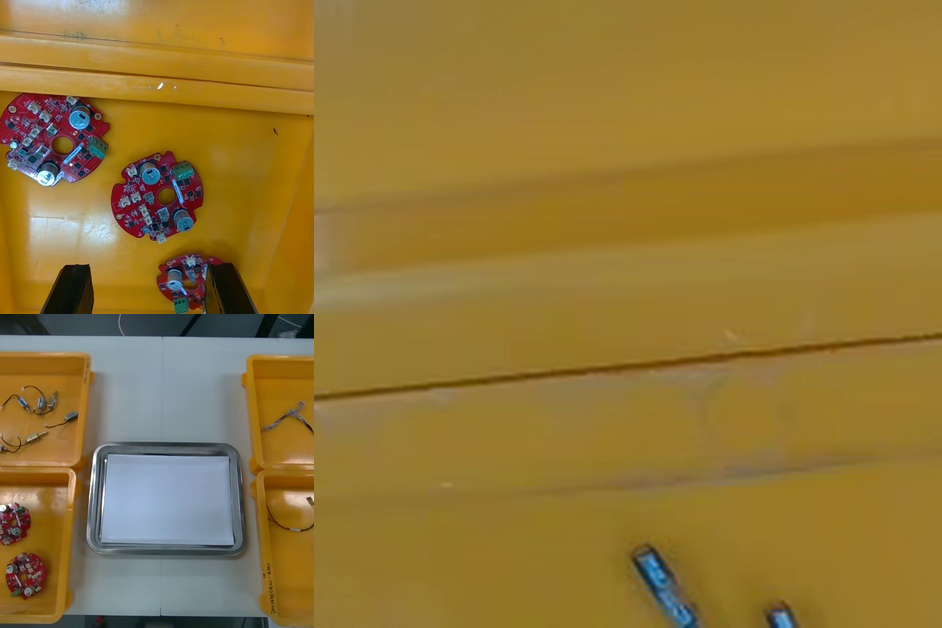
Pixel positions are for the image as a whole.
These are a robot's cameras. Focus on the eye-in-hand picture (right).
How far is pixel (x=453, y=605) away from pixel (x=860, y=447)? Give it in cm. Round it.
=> approximately 11 centimetres
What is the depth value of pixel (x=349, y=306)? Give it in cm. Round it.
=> approximately 16 centimetres
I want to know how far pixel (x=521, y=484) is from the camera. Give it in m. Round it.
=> approximately 0.16 metres
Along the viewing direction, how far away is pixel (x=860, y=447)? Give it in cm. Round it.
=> approximately 15 centimetres
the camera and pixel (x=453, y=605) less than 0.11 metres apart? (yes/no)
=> no
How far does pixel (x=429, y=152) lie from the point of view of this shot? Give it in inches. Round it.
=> approximately 9 inches
